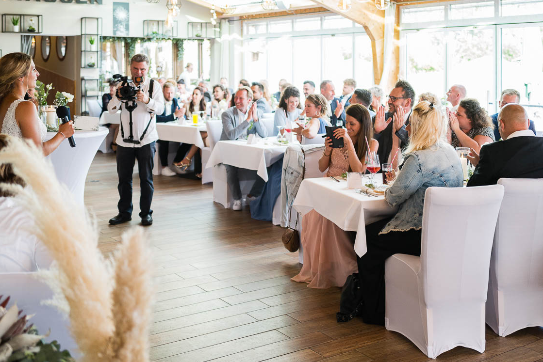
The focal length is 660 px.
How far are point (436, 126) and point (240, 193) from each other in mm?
4056

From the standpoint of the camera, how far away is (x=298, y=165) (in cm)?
584

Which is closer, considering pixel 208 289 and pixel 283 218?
pixel 208 289

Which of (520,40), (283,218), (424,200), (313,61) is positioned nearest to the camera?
(424,200)

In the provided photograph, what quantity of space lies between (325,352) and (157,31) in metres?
15.4

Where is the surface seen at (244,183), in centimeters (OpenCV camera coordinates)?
(-31, 3, 755)

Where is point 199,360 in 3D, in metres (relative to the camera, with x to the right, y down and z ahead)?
(-0.37, 0.93, 3.45)

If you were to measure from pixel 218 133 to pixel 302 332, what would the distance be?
5.47 meters

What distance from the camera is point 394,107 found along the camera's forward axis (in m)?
6.11

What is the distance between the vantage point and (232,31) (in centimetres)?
1870

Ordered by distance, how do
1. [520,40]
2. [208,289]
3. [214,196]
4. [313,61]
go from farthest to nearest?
[313,61]
[520,40]
[214,196]
[208,289]

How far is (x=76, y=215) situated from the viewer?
1.02 m

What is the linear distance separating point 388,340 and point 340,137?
1811mm

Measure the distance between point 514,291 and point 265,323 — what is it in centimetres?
145

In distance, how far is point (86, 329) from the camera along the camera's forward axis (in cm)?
101

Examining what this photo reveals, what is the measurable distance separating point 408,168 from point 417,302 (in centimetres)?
74

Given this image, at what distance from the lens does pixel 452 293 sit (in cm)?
338

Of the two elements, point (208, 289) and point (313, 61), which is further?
point (313, 61)

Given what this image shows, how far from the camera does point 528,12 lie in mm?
10658

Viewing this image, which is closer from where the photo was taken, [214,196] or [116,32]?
[214,196]

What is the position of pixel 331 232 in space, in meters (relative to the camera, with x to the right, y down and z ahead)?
(0.42, 0.36, 4.60)

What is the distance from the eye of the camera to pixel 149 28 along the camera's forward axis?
57.9 feet

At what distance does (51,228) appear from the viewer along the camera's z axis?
3.24 feet
